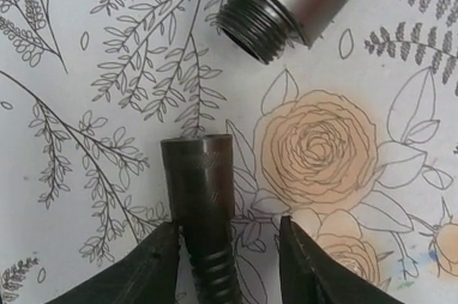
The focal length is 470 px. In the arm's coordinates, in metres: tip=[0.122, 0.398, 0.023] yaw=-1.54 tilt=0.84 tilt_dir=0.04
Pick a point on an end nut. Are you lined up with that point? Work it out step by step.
End nut: pixel (197, 172)
Spot straight below the gripper: (228, 232)
Offset right in the image ≈ -0.008 m
Offset up in the image ≈ 0.019 m
Image right, in the arm's axes = (cos(yaw), sin(yaw)) = (cos(-1.54), sin(-1.54)) = (0.031, -1.000)
Image up, in the arm's axes = (-sin(yaw), cos(yaw)) = (1.000, 0.031)
Move = offset right * image right + offset up * image up = -0.008 * (0.031, -1.000) + 0.019 * (1.000, 0.031) = (0.019, 0.009) m
Goal = tip + move = (0.122, 0.398) + (0.019, 0.009) = (0.141, 0.407) m
Distance to move = sqrt(0.019^2 + 0.009^2) = 0.021 m
Lined up (within 0.02 m)? 0.021 >= 0.02, so no
